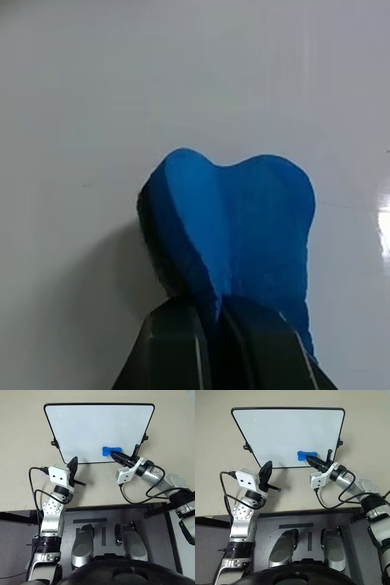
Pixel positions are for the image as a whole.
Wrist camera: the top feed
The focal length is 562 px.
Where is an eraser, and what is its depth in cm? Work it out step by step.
Location: (233, 220)
Opposite edges: (150, 249), (307, 252)
Size in the image = √((307 − 150)² + (252 − 249)²) = 157 px
Actual size ≈ 3.0 cm
Depth = focal length × actual size ÷ size in the image = 562 × 3.0 ÷ 157 = 10.7 cm
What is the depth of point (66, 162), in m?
0.128
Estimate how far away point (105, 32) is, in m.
0.144
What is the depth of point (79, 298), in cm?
11.5
